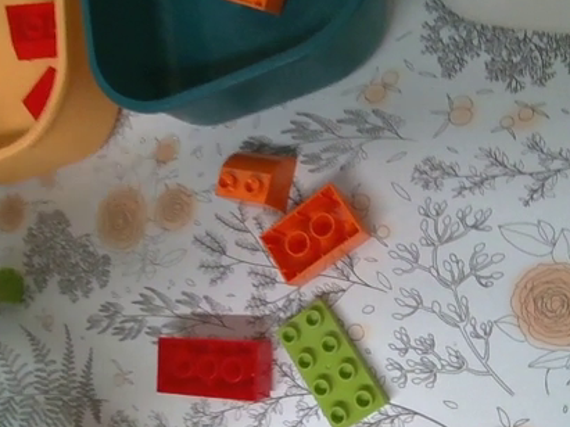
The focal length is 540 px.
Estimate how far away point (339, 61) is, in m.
0.267
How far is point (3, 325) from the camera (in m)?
0.395
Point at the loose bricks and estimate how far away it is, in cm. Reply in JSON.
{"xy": [333, 363], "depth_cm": 28.0}
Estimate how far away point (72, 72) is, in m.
0.308
